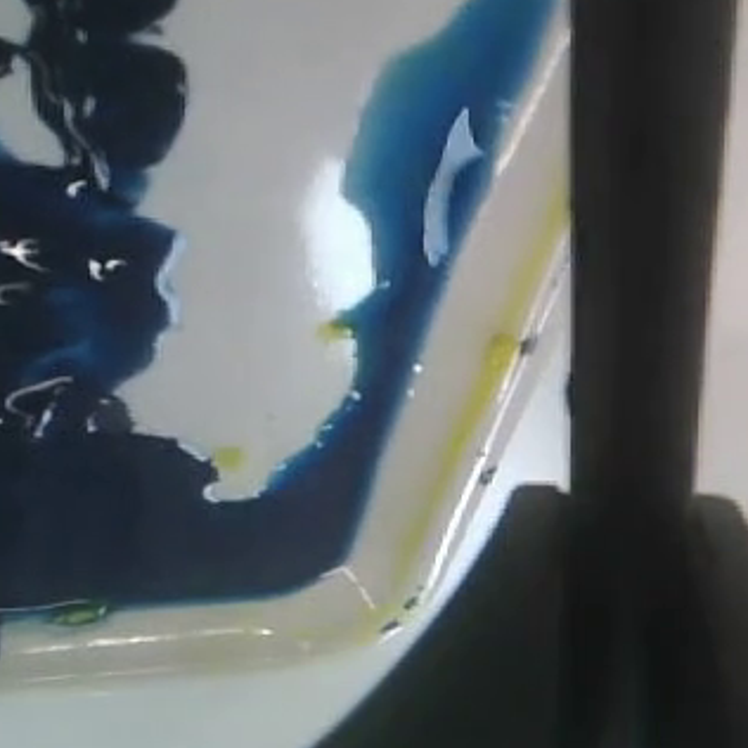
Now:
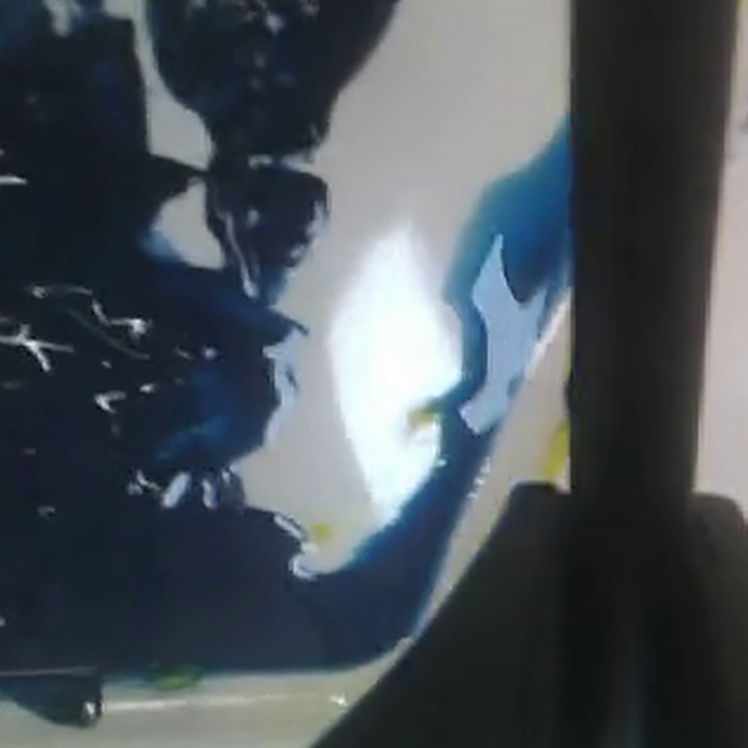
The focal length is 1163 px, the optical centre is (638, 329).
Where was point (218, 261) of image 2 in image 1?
[59, 158]
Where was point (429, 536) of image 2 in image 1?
[356, 457]
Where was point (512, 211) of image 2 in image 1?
[420, 92]
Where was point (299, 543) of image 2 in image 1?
[209, 469]
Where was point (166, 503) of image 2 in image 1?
[39, 432]
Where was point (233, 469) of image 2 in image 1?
[115, 394]
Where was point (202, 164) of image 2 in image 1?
[20, 38]
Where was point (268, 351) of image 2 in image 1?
[140, 262]
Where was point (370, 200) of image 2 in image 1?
[243, 78]
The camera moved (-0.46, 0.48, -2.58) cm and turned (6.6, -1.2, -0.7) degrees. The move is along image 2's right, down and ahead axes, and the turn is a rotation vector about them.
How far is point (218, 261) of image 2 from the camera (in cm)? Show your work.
Same point in image 1: (59, 158)
Lens distortion: small
Corrected for the turn = (59, 158) rotated by (-6.6, 1.2, 0.7) degrees = (96, 287)
Disparity in x = 96 - 218 = -122 px
Pixels from centre = 96 - 638 = -542 px
Depth = (focal length * move right - pixels from centre * move ahead) / disparity = (1163 * (-0.46) - (-542) * (-2.58)) / (-122) = (-534.98 - 1398.36) / (-122) = -1933.34 / (-122) = 15.8 cm
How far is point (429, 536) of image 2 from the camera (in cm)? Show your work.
Same point in image 1: (356, 457)
Lens distortion: small
Corrected for the turn = (356, 457) rotated by (-6.6, 1.2, 0.7) degrees = (374, 591)
Disparity in x = 374 - 429 = -55 px
Pixels from centre = 374 - 638 = -264 px
Depth = (focal length * move right - pixels from centre * move ahead) / disparity = (1163 * (-0.46) - (-264) * (-2.58)) / (-55) = (-534.98 - 681.12) / (-55) = -1216.1 / (-55) = 22.1 cm
